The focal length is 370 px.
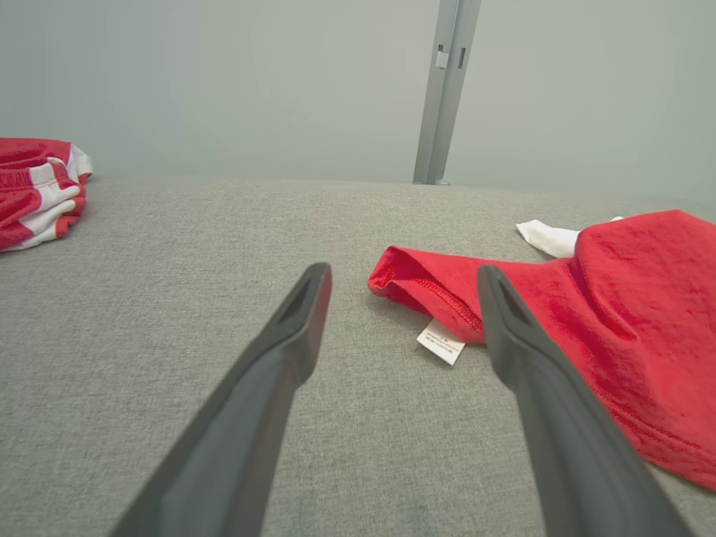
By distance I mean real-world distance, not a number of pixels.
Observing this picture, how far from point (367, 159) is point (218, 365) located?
1.939ft

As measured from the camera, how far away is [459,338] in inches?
8.69

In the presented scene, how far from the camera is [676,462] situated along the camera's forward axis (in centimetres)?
16.7

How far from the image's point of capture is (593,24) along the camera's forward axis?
23.86 inches

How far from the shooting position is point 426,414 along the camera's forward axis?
19.0cm

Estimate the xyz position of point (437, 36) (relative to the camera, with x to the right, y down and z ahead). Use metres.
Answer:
(0.140, -0.409, 0.605)

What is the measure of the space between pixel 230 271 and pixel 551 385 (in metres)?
0.241

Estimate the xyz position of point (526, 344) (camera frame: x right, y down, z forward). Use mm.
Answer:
(37, 16, 75)

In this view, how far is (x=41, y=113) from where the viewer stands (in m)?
0.626

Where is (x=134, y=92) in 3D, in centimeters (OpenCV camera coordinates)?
(-37.0, -29.3, 62.1)

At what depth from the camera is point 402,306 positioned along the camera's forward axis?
0.250 meters

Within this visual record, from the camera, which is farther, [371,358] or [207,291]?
[207,291]

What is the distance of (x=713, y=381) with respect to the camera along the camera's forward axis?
0.179 meters

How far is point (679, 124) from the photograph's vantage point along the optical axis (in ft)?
2.390

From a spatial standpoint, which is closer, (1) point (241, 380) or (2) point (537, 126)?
(1) point (241, 380)

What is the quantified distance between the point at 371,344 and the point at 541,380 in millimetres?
159

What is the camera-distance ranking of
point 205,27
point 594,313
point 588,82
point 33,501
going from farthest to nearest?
point 588,82, point 205,27, point 594,313, point 33,501

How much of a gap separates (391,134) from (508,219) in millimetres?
402

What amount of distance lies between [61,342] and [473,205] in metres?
0.366

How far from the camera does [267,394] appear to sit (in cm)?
7.0

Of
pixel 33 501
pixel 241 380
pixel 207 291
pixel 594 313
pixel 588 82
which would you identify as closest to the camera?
pixel 241 380

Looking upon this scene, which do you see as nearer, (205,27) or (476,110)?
(205,27)

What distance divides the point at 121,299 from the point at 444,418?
0.212m
